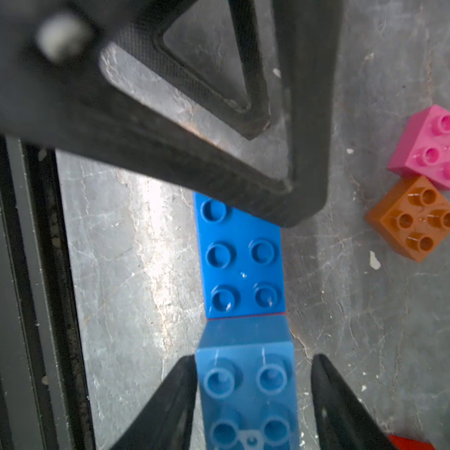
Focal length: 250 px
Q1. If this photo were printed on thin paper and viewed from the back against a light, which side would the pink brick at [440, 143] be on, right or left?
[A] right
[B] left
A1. B

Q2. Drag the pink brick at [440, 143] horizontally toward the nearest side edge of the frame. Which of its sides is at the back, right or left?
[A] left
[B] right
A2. A

